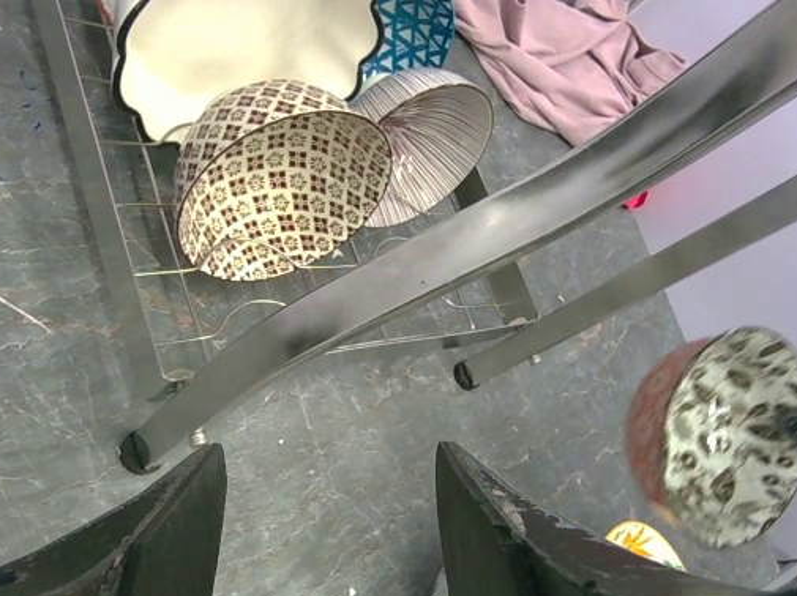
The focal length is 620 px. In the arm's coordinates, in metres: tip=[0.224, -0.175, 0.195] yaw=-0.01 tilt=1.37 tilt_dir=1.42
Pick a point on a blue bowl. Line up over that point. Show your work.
Blue bowl: pixel (417, 35)
Where the gripper would land: (115, 563)
Gap right in the image: about 0.118 m
Gap up in the image: about 0.333 m
Image right, in the arm's axes = (cos(yaw), sin(yaw)) = (cos(-0.01), sin(-0.01)) = (1.000, -0.010)
Image up, in the arm's axes = (-sin(yaw), cos(yaw)) = (0.010, 1.000)
Move = gap right * image right + gap up * image up = 0.118 * (1.000, -0.010) + 0.333 * (0.010, 1.000) = (0.121, 0.332) m
Goal = tip + move = (0.224, -0.175) + (0.121, 0.332) = (0.345, 0.157) m
Length of the move = sqrt(0.121^2 + 0.332^2) = 0.353 m
Already lined up (within 0.02 m)? 0.353 >= 0.02, so no
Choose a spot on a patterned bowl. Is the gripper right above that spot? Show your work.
Patterned bowl: pixel (434, 117)
Where the gripper would land: (115, 563)
Gap right in the image: about 0.141 m
Gap up in the image: about 0.285 m
Image right, in the arm's axes = (cos(yaw), sin(yaw)) = (cos(-0.01), sin(-0.01)) = (1.000, -0.010)
Image up, in the arm's axes = (-sin(yaw), cos(yaw)) = (0.010, 1.000)
Move = gap right * image right + gap up * image up = 0.141 * (1.000, -0.010) + 0.285 * (0.010, 1.000) = (0.144, 0.284) m
Goal = tip + move = (0.224, -0.175) + (0.144, 0.284) = (0.368, 0.109) m
Length of the move = sqrt(0.144^2 + 0.284^2) = 0.318 m
Lined up (within 0.02 m)? 0.318 >= 0.02, so no
